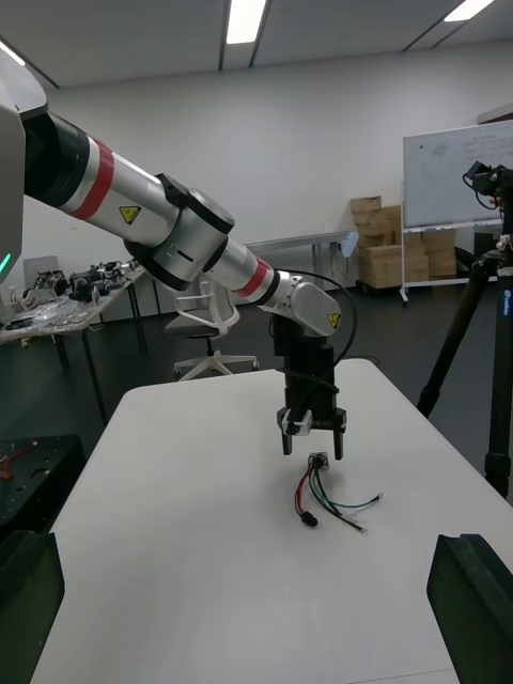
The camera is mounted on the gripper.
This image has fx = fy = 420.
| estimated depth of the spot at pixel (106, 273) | 3.9 metres |
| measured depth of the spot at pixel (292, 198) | 5.0 metres |
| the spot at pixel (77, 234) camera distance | 4.9 metres |
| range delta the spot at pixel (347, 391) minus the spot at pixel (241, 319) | -3.6 metres |
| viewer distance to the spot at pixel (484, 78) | 4.7 metres |
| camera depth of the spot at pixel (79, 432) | 2.6 metres |
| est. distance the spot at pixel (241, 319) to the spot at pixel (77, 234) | 2.2 metres |
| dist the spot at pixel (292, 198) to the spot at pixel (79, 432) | 3.6 metres |
